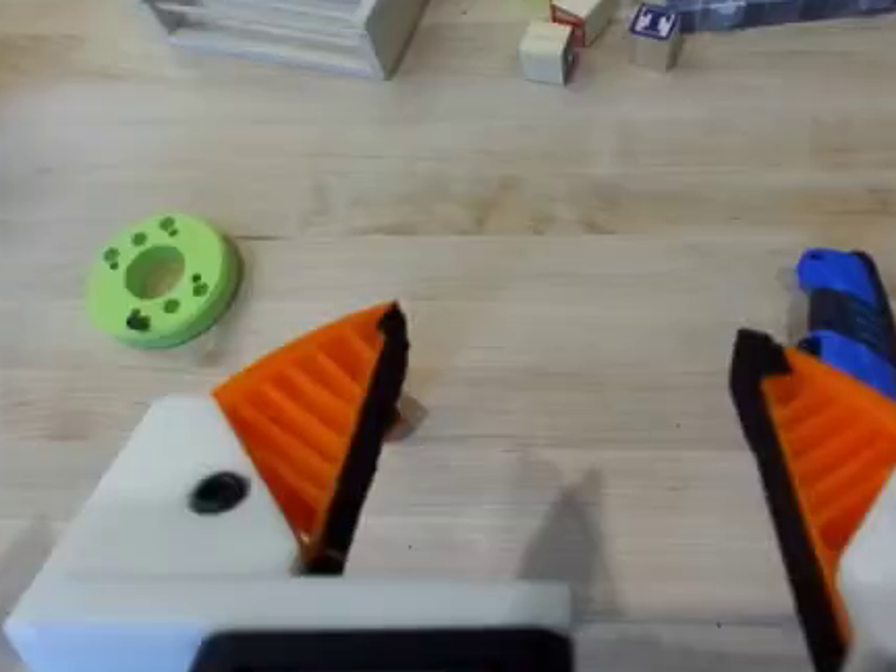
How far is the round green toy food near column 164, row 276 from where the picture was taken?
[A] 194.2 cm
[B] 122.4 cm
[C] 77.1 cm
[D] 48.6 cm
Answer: [D] 48.6 cm
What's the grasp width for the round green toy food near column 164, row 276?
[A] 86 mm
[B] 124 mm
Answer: [A] 86 mm
